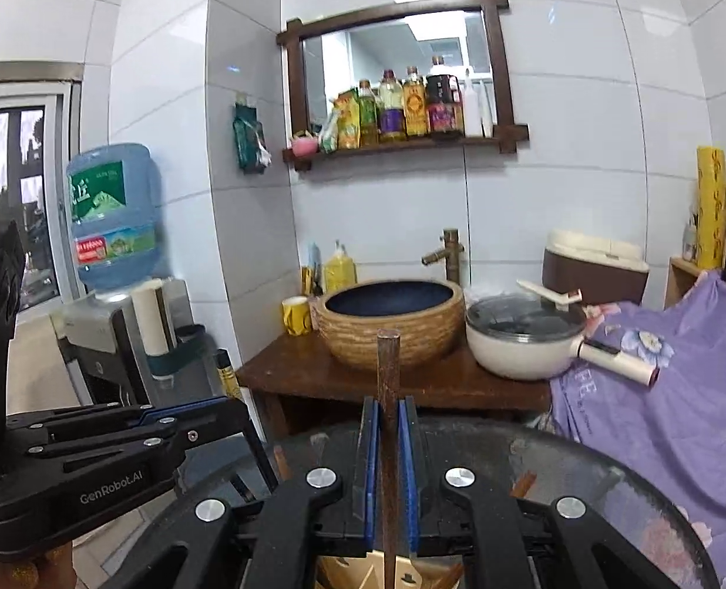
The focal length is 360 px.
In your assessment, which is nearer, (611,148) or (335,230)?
(611,148)

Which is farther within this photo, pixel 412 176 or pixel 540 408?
pixel 412 176

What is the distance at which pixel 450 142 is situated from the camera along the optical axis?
0.933m

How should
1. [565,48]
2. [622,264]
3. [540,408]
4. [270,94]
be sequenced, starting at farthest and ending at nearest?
[270,94] → [565,48] → [622,264] → [540,408]

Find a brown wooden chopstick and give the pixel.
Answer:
(388,381)

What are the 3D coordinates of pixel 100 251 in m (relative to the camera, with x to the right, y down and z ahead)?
(-0.680, -0.120, 0.750)

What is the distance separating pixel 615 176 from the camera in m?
0.862

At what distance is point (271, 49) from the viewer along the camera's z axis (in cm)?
102.4

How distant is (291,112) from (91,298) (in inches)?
34.61

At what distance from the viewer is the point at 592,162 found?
87.9 cm

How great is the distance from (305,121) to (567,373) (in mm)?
1082

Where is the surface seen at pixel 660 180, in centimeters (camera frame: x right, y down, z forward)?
(92.1, -37.6, 80.5)

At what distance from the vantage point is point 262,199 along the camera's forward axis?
1065 millimetres

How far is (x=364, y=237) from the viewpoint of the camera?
1.185 meters

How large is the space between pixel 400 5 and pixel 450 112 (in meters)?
0.447

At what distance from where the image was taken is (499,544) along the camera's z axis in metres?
0.054

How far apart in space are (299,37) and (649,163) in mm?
1233

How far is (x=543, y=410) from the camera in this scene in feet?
2.129

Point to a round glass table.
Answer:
(651, 521)
